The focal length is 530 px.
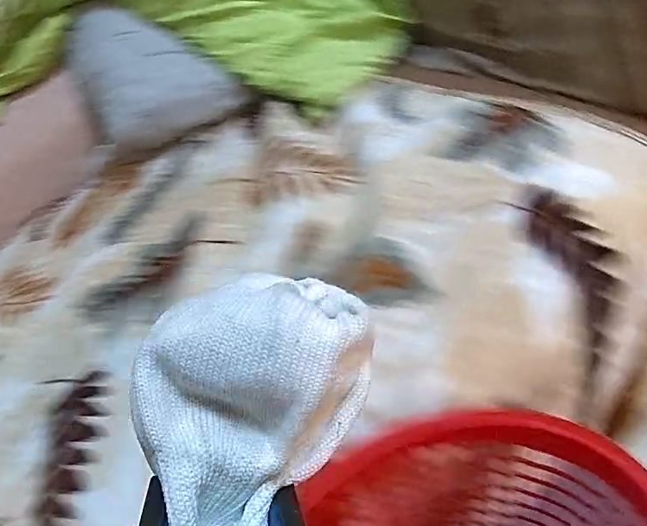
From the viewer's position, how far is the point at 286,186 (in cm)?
48.8

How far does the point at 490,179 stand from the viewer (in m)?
0.403

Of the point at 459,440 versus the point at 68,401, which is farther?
the point at 68,401

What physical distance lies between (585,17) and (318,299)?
18.20 inches

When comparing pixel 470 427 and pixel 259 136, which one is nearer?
pixel 470 427

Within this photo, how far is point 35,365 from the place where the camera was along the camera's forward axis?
0.409m

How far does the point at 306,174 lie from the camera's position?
1.618ft

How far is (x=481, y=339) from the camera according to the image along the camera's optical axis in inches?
11.78

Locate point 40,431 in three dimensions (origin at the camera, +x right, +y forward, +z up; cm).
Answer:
(-20.5, 33.4, -12.0)

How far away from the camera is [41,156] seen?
0.770 meters

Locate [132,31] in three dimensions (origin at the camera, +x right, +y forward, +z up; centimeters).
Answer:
(-26.3, 70.7, 35.7)

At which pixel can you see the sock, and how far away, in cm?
(252, 381), 10.4 cm

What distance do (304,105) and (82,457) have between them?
482 millimetres

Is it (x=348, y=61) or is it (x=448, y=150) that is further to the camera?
(x=348, y=61)

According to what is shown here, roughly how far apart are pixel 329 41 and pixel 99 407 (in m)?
0.548

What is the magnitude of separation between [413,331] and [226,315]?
216mm

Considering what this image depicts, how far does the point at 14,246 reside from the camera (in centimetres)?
67.2

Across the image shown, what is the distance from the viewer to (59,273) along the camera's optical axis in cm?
53.3
